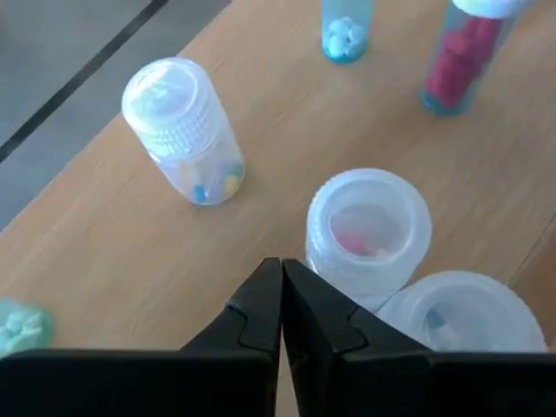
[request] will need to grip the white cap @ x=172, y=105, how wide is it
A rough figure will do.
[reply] The white cap @ x=172, y=105 measures 3cm across.
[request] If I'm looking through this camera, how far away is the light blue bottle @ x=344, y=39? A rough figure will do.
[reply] The scene depth at the light blue bottle @ x=344, y=39 is 18cm.
